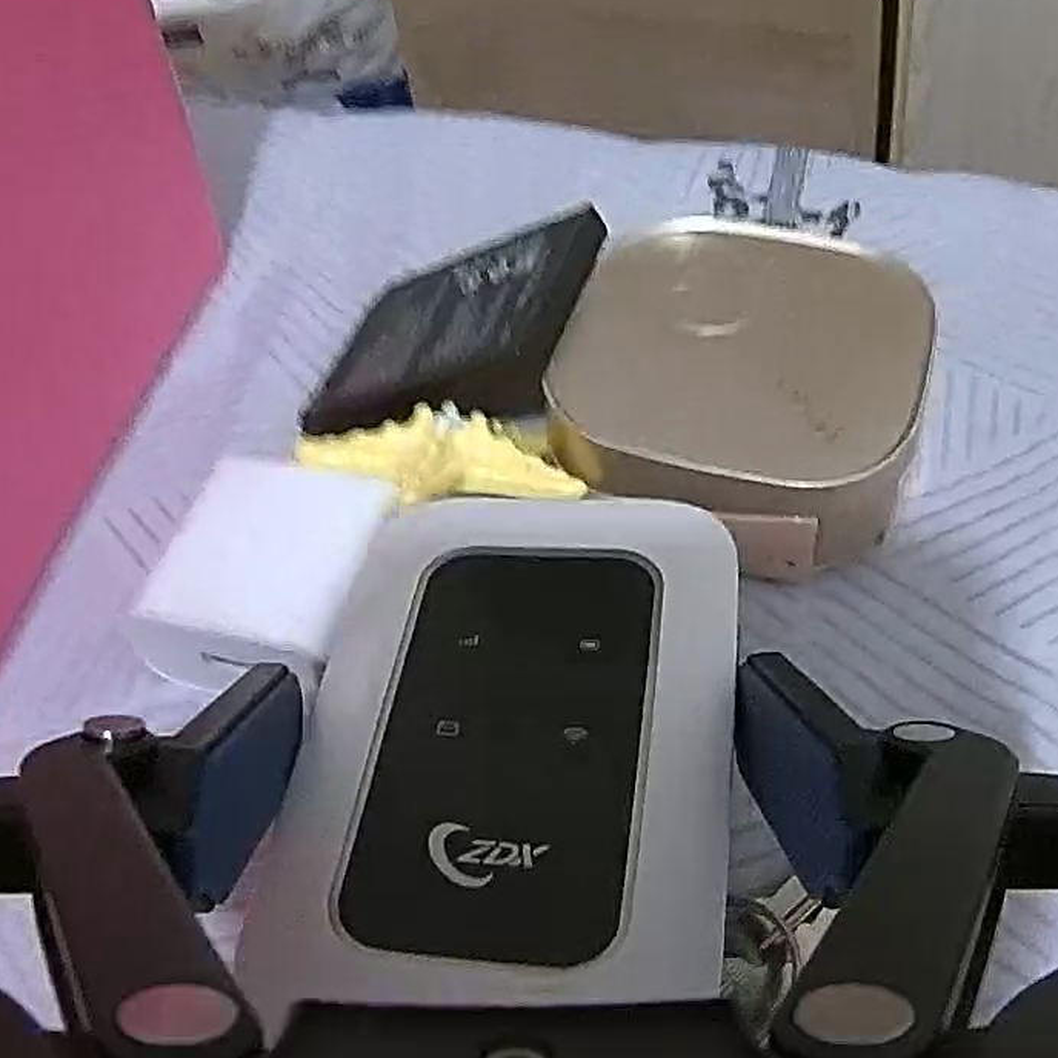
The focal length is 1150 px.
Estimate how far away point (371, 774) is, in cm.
12.0
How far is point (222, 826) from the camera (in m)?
0.101
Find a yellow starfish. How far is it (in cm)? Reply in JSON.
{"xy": [440, 455], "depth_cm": 21.4}
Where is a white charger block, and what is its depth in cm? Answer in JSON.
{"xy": [263, 578], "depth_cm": 19.3}
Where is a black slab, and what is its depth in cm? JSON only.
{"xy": [471, 317], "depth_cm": 23.7}
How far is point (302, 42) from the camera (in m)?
1.221
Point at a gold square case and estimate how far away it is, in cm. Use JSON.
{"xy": [748, 379], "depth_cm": 21.1}
